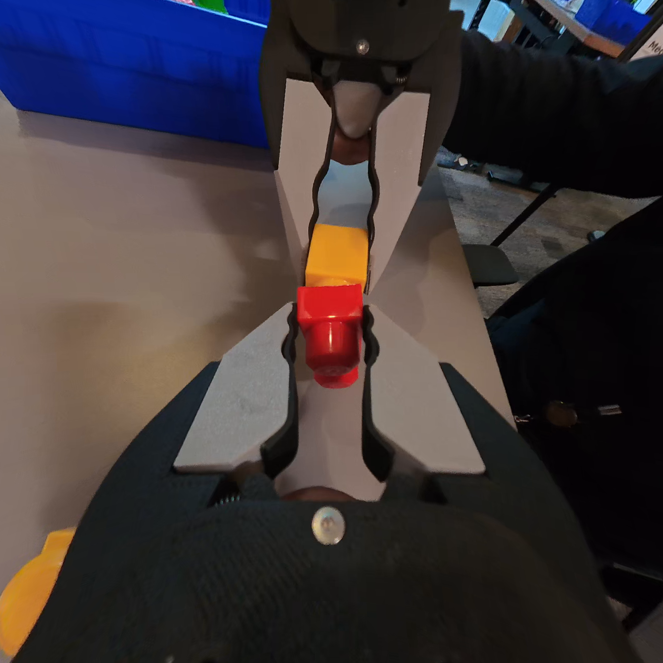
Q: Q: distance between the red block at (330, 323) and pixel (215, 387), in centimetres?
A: Around 6.1 cm.
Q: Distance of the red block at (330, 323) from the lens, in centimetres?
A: Around 13.0 cm.
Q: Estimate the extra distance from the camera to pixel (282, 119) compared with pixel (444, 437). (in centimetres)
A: Around 7.0 cm.
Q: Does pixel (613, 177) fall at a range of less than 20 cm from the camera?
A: No.
